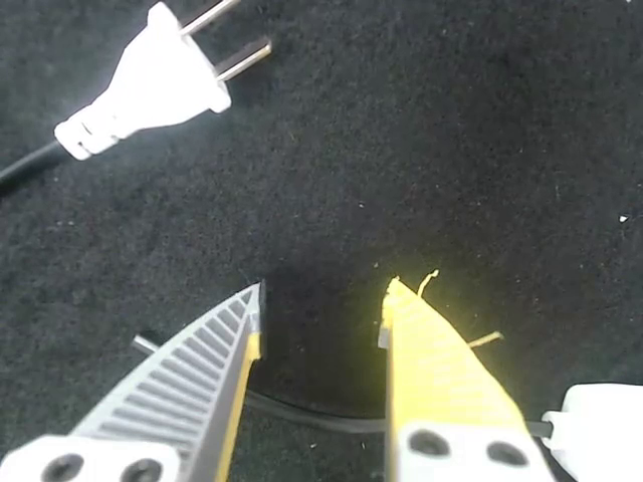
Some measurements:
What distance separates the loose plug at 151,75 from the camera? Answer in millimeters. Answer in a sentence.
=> It's about 102 millimetres away.
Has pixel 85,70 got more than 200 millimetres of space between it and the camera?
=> nope
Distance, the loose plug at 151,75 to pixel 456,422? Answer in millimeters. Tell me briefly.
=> Just about 93 millimetres.
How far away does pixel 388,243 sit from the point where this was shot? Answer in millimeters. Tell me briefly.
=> Depth: 133 millimetres.
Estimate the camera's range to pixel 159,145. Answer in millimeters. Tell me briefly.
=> Around 118 millimetres.
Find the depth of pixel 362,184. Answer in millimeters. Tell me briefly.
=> Somewhere near 129 millimetres.
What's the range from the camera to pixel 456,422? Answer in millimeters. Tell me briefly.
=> Somewhere near 78 millimetres.
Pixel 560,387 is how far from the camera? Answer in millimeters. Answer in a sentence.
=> It's about 150 millimetres away.
